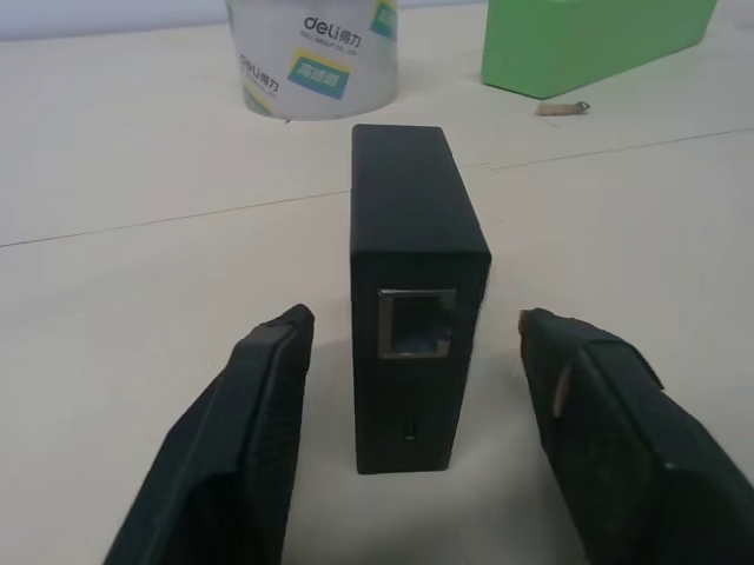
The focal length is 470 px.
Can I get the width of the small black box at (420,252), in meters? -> 0.021 m
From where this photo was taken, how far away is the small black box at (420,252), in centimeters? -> 7.1 cm
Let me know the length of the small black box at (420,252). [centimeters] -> 7.9 cm
